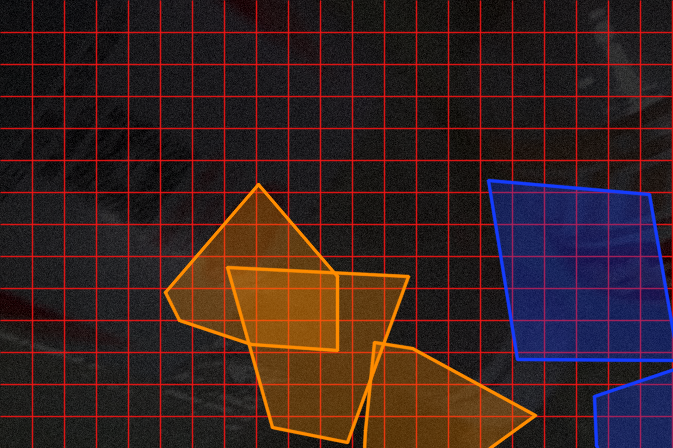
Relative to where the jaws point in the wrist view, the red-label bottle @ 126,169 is 30 mm up.
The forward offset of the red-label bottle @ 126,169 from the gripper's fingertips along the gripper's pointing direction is 12 mm.
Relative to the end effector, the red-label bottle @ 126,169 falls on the left.
